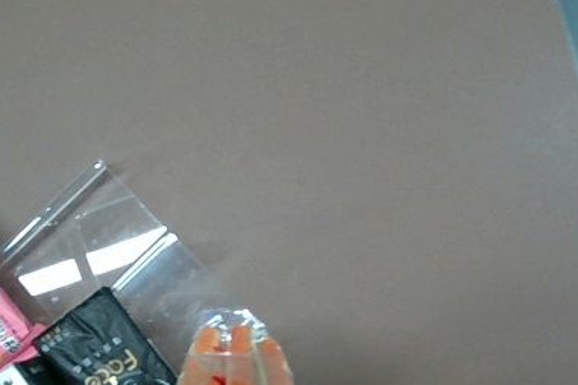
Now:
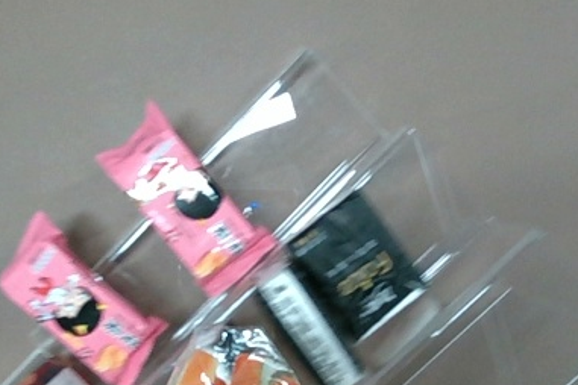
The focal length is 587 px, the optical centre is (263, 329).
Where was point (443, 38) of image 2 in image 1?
[235, 154]
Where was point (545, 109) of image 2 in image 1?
[333, 219]
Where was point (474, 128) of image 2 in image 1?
[267, 234]
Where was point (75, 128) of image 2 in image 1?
out of view
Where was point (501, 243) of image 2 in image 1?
[299, 343]
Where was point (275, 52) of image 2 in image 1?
[76, 162]
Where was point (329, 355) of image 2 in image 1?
out of view
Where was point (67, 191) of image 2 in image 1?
out of view
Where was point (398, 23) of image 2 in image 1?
[192, 139]
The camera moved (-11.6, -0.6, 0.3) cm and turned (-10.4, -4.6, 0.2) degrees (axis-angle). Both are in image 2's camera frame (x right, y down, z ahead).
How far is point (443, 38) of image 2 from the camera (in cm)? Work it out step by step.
Same point in image 1: (235, 154)
Lens distortion: small
Corrected for the turn = (235, 154) rotated by (10.4, 4.6, -0.2) degrees = (281, 30)
Parallax in x = 281 − 443 = -162 px
Pixels from centre = 281 − 263 = 18 px
Depth = (focal length × move right − pixels from centre × move ahead) / parallax = (587 × (-11.6) − 18 × 0.3) / (-162) = (-6809.2 − 5.4) / (-162) = -6814.6 / (-162) = 42.1 cm
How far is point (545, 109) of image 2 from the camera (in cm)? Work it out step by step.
Same point in image 1: (333, 219)
Lens distortion: small
Corrected for the turn = (333, 219) rotated by (10.4, 4.6, -0.2) degrees = (386, 101)
Parallax in x = 386 − 545 = -159 px
Pixels from centre = 386 − 263 = 123 px
Depth = (focal length × move right − pixels from centre × move ahead) / parallax = (587 × (-11.6) − 123 × 0.3) / (-159) = (-6809.2 − 36.9) / (-159) = -6846.1 / (-159) = 43.1 cm
